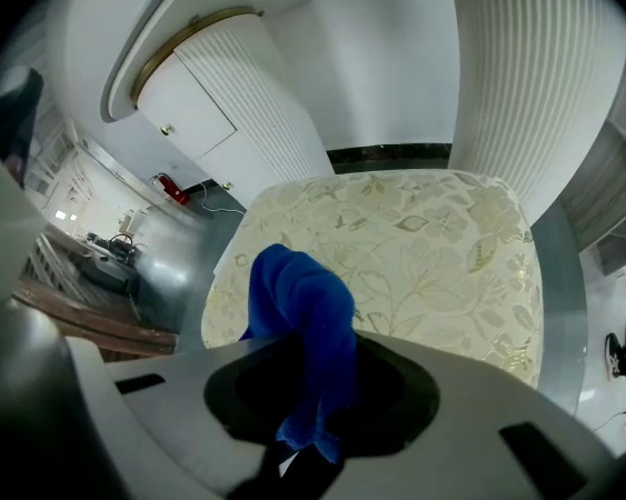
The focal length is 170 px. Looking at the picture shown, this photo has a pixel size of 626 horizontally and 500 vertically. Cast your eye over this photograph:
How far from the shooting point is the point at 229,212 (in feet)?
3.591

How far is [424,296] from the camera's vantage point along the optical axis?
0.098 metres

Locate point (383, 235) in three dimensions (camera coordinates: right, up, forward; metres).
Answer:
(0.057, 0.012, 0.129)

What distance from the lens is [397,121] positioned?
0.533 metres

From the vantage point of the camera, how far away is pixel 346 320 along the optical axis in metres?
0.090

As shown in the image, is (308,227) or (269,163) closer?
(308,227)

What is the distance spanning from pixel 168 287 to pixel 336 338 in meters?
1.581

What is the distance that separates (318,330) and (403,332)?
0.186 ft

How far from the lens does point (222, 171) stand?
414 millimetres

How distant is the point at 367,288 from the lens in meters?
0.117

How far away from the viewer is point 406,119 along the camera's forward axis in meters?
0.508

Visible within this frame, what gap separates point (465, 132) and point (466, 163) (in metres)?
0.065

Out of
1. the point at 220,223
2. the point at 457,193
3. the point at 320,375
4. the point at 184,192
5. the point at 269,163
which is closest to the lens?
the point at 320,375

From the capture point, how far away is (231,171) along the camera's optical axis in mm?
414

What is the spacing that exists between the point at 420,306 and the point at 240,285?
0.547 ft

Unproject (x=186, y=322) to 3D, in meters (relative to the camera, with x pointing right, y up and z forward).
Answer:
(-0.774, -0.444, 0.857)

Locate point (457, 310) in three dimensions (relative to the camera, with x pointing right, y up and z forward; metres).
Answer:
(0.094, -0.041, 0.085)

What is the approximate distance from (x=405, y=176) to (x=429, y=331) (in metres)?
0.141

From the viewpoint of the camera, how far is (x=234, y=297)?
6.70 inches

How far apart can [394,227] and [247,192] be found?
0.475 meters

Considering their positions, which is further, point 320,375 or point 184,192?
point 184,192

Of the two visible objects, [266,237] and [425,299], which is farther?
[266,237]

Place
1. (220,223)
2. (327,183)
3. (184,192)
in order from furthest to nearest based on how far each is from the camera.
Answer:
(184,192)
(220,223)
(327,183)
